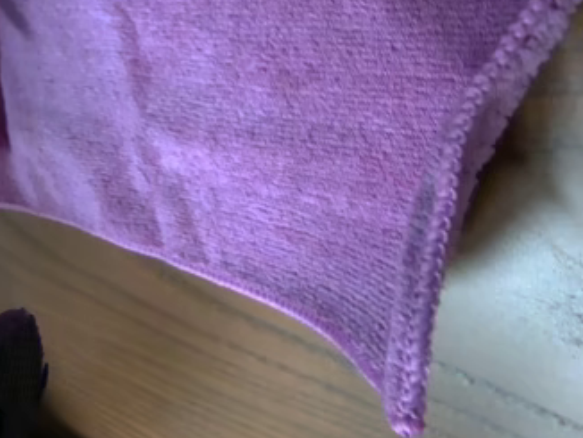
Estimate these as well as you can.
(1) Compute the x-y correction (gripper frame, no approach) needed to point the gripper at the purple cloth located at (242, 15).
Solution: left 0.9 in, up 1.4 in
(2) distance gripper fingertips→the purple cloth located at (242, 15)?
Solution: 4.3 in
